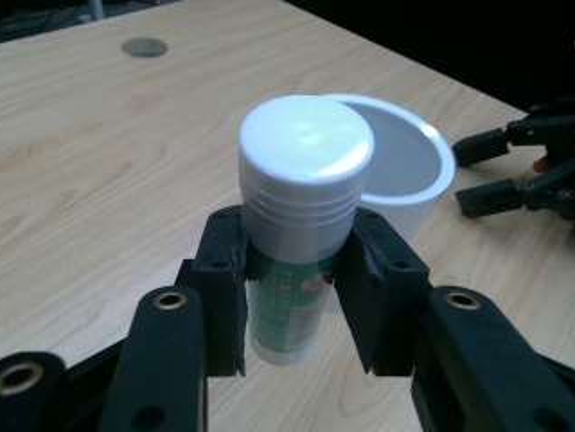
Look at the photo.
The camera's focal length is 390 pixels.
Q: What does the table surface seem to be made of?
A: Light wood or wood laminate
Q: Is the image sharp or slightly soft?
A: Slightly soft and grainy
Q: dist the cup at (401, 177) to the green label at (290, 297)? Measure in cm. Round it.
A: 15 cm.
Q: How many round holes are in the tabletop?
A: One
